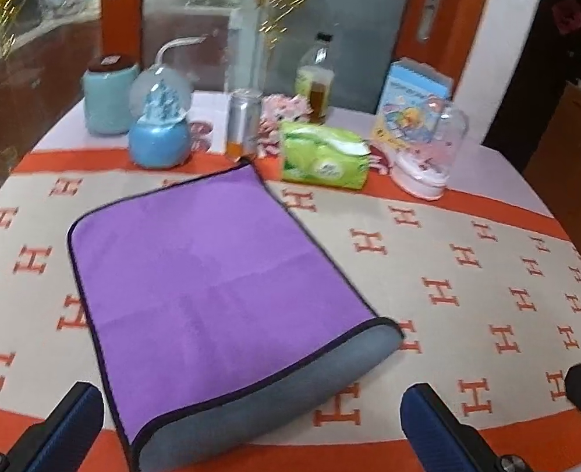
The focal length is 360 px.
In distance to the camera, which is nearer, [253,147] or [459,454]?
[459,454]

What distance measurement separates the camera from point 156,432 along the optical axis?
234mm

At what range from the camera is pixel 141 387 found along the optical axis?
0.275m

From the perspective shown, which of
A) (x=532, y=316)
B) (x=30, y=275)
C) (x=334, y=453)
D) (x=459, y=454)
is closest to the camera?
(x=459, y=454)

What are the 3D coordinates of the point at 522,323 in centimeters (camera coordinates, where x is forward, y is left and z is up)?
(44.4, -35.2, -11.6)

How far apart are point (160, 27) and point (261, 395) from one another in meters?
0.806

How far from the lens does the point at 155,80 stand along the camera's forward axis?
46.0 cm

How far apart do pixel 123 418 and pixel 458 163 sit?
32.61 inches

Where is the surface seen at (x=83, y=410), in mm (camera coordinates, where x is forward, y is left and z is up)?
(84, 61, -51)

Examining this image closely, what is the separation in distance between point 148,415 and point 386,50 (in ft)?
2.978

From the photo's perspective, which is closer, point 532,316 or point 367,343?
point 367,343

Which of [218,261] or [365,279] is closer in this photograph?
[218,261]

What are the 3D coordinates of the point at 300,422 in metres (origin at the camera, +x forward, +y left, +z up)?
(0.290, -0.012, -0.165)

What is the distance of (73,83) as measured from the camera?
0.773m

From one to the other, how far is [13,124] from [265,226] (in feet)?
3.013

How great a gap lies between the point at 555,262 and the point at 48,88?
4.220 feet

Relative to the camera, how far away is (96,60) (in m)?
0.522

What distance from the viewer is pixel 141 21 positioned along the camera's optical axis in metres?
0.667

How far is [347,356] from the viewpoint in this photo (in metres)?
0.333

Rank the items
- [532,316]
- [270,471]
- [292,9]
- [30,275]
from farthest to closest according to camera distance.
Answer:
[292,9] > [532,316] > [30,275] > [270,471]

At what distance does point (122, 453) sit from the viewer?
0.761 feet

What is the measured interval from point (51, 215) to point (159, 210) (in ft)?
0.520

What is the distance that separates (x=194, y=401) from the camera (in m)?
0.278
